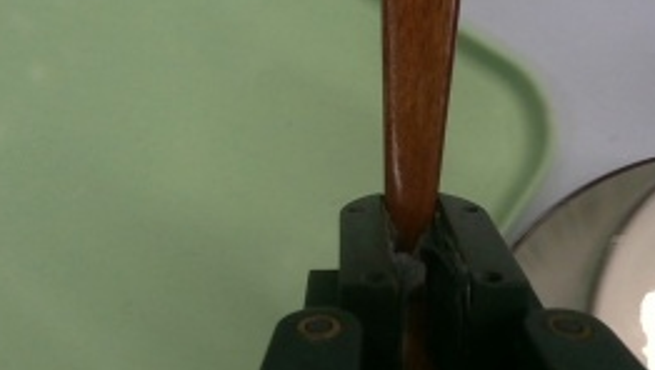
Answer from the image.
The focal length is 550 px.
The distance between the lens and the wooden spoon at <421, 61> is 8.3 centimetres.
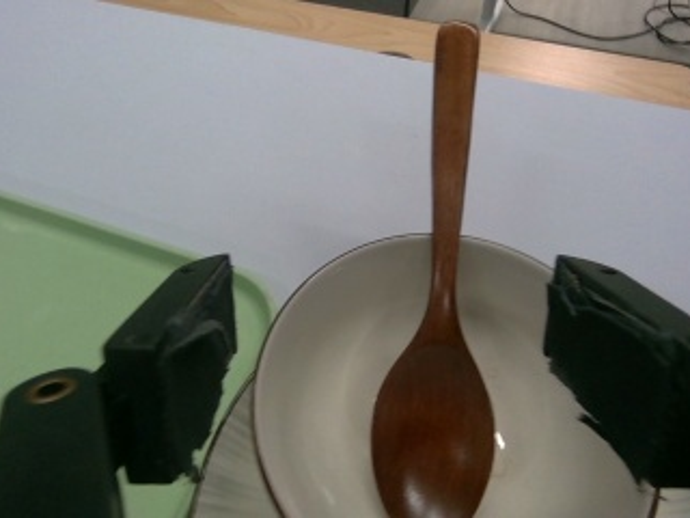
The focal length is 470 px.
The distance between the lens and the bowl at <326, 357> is 17.2 centimetres.
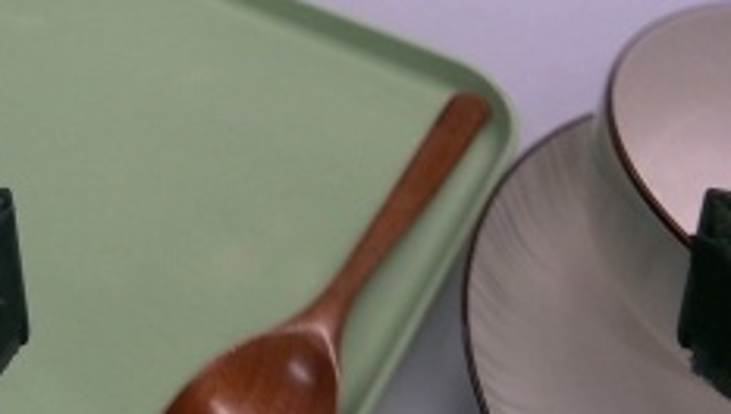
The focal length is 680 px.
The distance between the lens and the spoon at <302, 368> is 18.4 centimetres.
